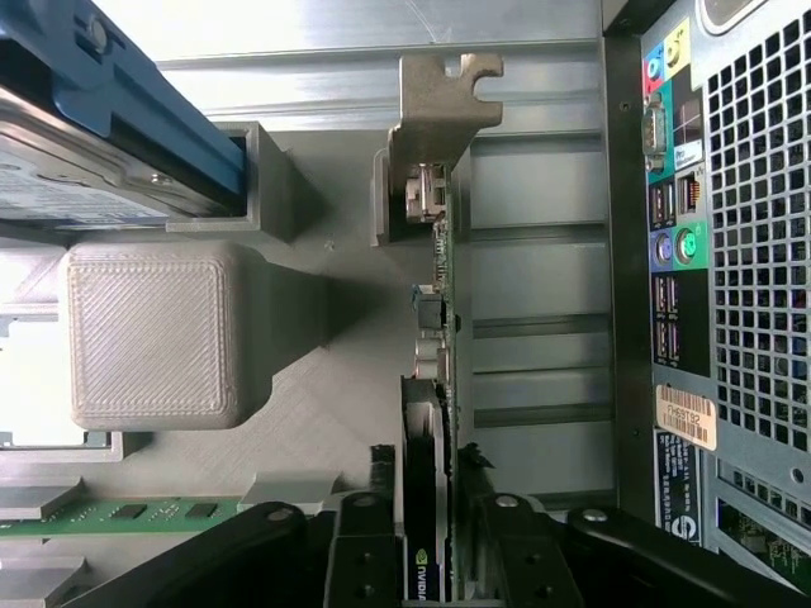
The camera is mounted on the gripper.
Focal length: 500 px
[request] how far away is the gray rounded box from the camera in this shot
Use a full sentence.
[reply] The camera sees the gray rounded box at a depth of 2.8 inches.
